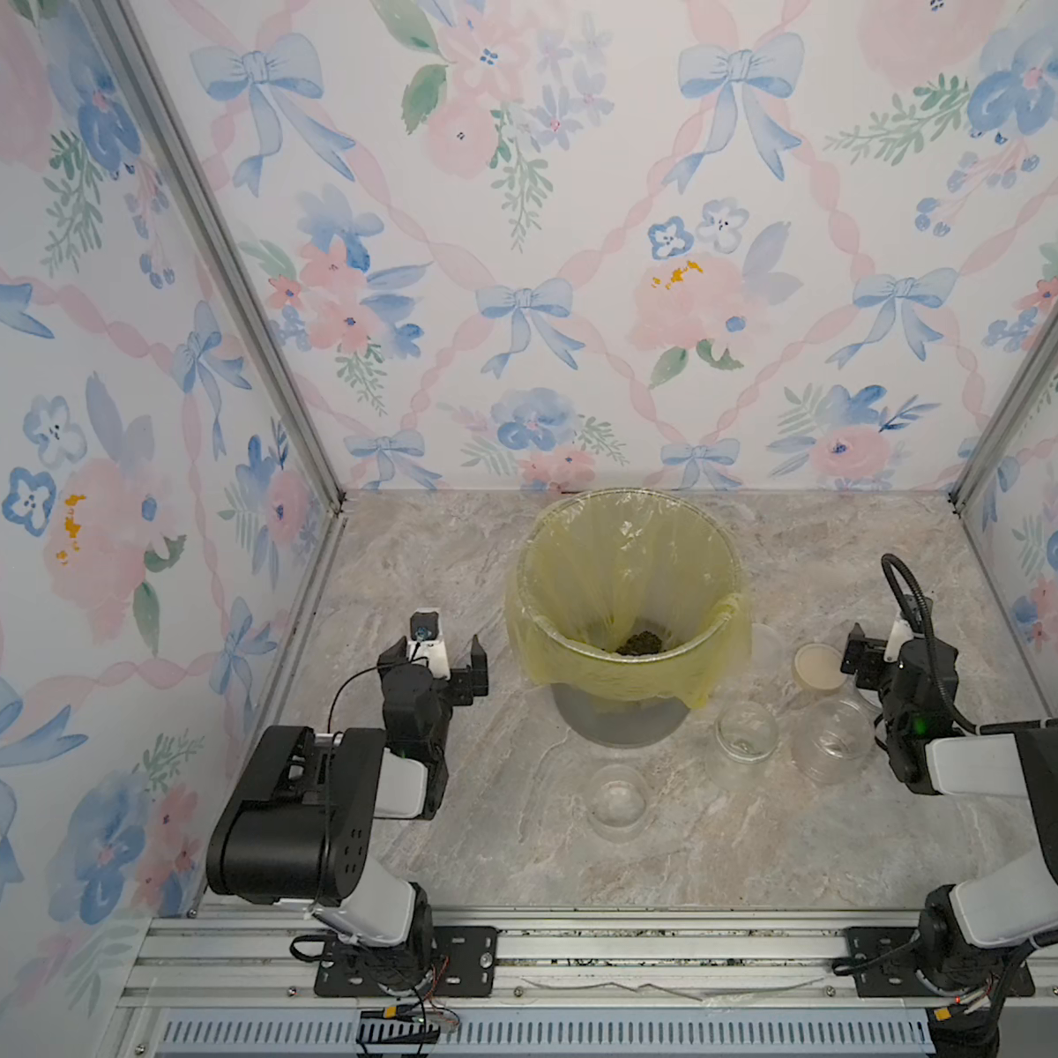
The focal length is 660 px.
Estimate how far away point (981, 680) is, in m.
0.997
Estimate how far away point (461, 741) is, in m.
0.933
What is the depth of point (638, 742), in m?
0.932
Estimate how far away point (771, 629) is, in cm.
104.2
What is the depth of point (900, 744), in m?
0.739
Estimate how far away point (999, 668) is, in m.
1.012
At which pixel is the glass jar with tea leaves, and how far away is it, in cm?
(747, 732), 93.3 cm
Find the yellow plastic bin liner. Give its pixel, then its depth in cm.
(653, 578), 89.6 cm
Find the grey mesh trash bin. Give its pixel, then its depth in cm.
(621, 722), 95.1 cm
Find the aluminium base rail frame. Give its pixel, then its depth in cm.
(483, 989), 74.0 cm
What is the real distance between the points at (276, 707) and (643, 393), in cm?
75.8
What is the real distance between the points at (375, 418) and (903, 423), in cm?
92.0
